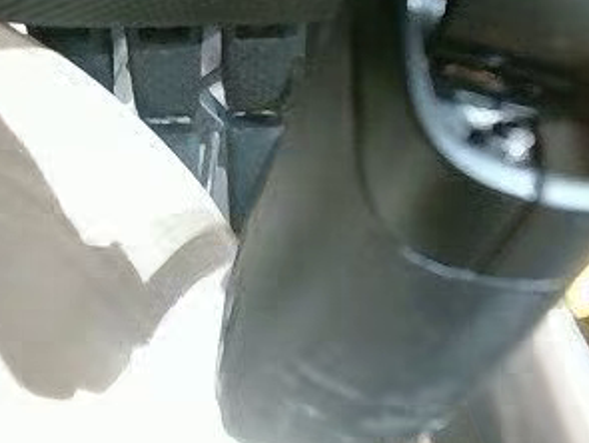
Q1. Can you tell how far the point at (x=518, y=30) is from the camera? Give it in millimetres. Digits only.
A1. 57

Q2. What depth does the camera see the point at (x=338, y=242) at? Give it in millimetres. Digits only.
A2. 62

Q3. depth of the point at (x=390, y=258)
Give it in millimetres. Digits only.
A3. 59

